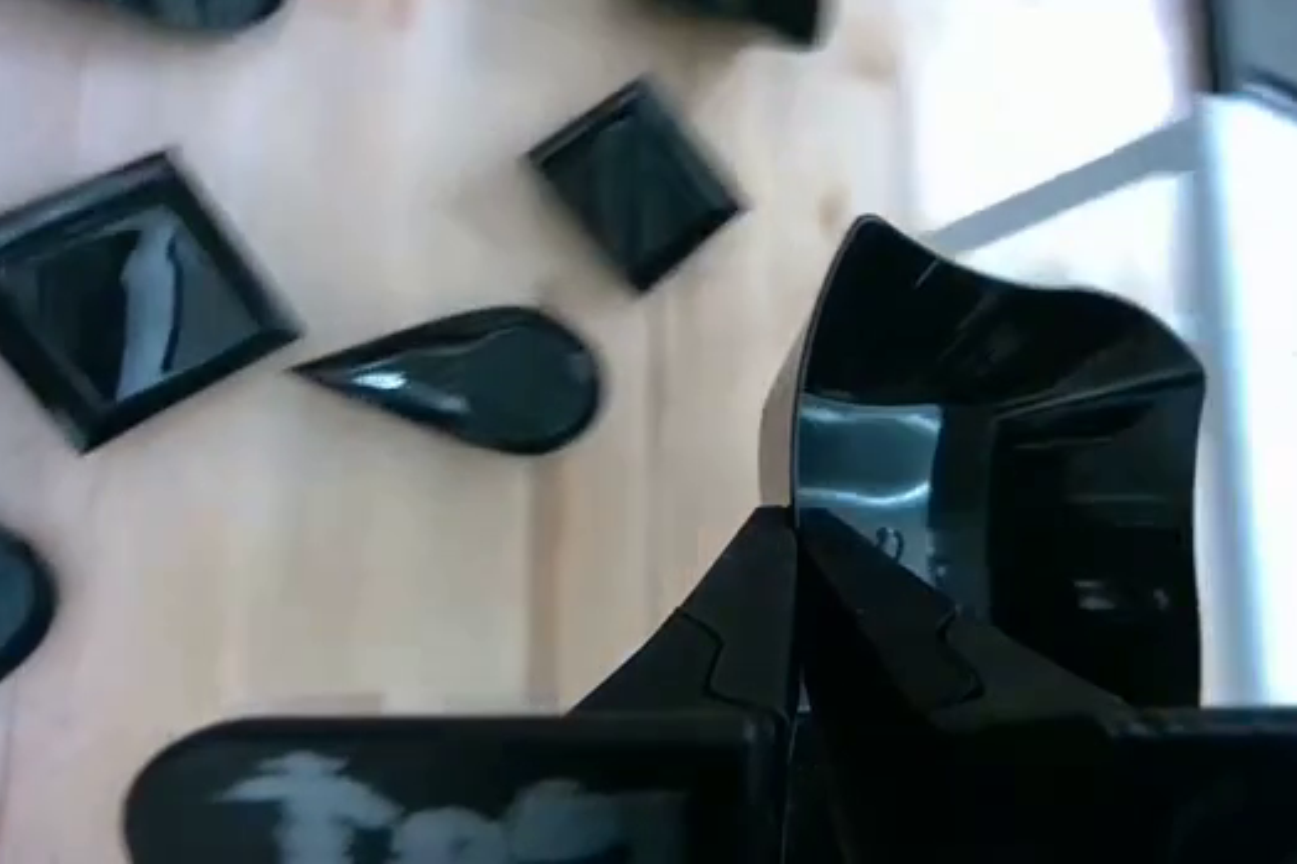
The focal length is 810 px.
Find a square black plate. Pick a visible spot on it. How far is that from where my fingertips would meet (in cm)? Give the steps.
Where the fingertips would meet: pixel (813, 550), depth ≈ 10.9 cm
Square black plate: pixel (102, 280), depth ≈ 21.6 cm
Ahead = object depth - fingertip depth = 21.6 - 10.9 = 10.7 cm
Right of the fingertips ≈ -18.1 cm
Down from the fingertips ≈ -5.4 cm
Straight-line distance = sqrt(ahead^2 + right^2 + down^2) = sqrt(10.7^2 + (-18.1)^2 + (-5.4)^2) = 21.7 cm
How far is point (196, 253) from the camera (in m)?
0.226
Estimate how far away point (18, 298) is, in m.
0.207
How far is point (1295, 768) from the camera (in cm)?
3.6
